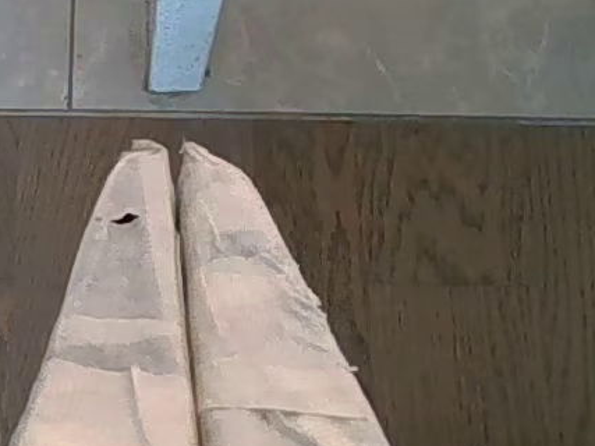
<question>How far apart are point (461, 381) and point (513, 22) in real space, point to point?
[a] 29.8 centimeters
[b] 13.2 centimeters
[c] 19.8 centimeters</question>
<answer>[a] 29.8 centimeters</answer>
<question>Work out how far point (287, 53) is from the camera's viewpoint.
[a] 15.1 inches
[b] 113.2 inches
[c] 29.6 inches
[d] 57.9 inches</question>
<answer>[c] 29.6 inches</answer>
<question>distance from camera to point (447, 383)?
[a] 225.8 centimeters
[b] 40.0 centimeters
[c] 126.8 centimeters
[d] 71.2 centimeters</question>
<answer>[d] 71.2 centimeters</answer>
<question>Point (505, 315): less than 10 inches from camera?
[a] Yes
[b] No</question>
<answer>[b] No</answer>
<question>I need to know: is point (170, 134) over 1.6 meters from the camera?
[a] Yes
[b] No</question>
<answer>[b] No</answer>
